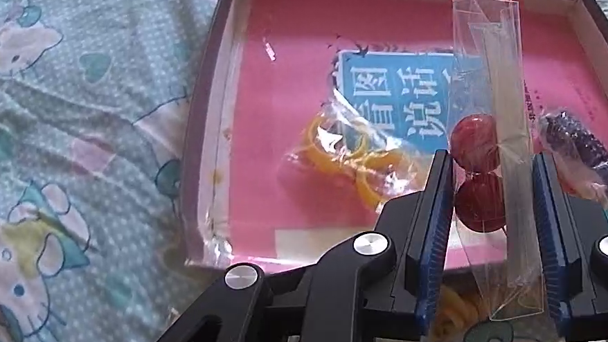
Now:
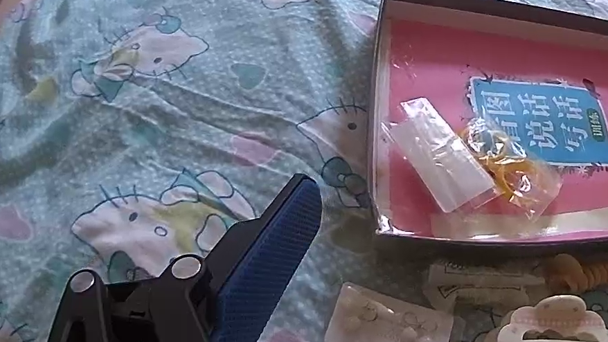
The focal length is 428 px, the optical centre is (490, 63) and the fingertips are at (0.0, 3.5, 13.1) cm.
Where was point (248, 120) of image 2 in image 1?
[90, 120]
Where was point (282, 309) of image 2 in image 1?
out of view
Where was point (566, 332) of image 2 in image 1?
out of view
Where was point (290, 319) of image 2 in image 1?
out of view
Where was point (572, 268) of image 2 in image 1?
[453, 301]
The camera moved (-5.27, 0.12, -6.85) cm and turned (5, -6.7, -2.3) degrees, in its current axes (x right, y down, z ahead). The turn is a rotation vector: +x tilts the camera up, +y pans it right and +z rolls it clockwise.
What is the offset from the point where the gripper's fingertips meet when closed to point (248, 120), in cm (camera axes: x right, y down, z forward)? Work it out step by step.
In image 1: (90, 120)
Lens distortion: too large to triangulate
Estimated depth ≈ 26.1 cm
Right of the camera ≈ -16.8 cm
Down from the camera ≈ 4.0 cm
From the fingertips = (right, down, depth) - fingertips = (-16.8, 4.0, 26.1) - (0.0, 3.5, 13.1) = (-16.8, 0.5, 13.0) cm
Would closing now pinch that exact spot? no
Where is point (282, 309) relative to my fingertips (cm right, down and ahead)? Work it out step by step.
In image 1: out of view, so can't triangulate
Estimated depth ≈ 18.0 cm
Right of the camera ≈ -11.1 cm
Down from the camera ≈ 13.1 cm
From the fingertips = (right, down, depth) - fingertips = (-11.1, 13.1, 18.0) - (0.0, 3.5, 13.1) = (-11.1, 9.6, 4.9) cm
Would closing now pinch that exact spot? no
